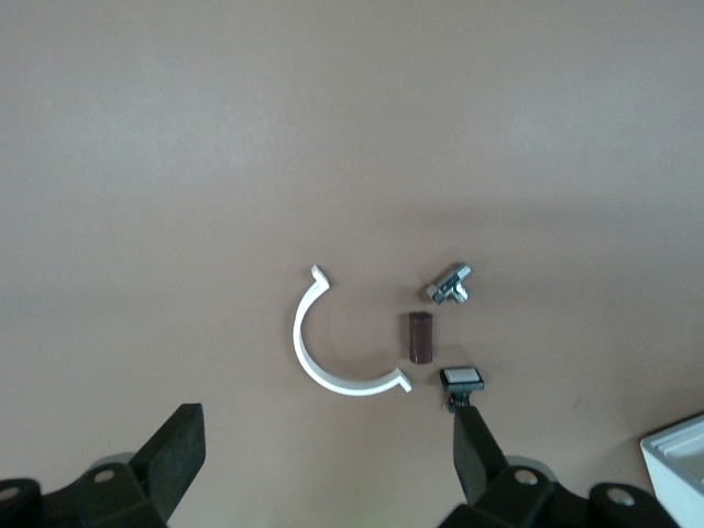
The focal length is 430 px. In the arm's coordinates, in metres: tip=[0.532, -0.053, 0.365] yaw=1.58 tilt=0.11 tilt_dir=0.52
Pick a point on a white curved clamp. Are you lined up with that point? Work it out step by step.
White curved clamp: pixel (309, 365)
Where the gripper would land: (331, 265)
Gap right in the image ≈ -0.031 m
Gap up in the image ≈ -0.124 m
Image right, in the arm's axes = (cos(yaw), sin(yaw)) = (cos(1.58), sin(1.58)) = (-0.009, 1.000)
Image up, in the arm's axes = (-sin(yaw), cos(yaw)) = (-1.000, -0.009)
Move = gap right * image right + gap up * image up = -0.031 * (-0.009, 1.000) + (-0.124) * (-1.000, -0.009) = (0.124, -0.030) m
Goal = tip + move = (0.532, -0.053) + (0.124, -0.030) = (0.656, -0.083) m
Distance to move = sqrt(0.124^2 + (-0.030)^2) = 0.128 m
Lined up (within 0.02 m)? 0.128 >= 0.02, so no
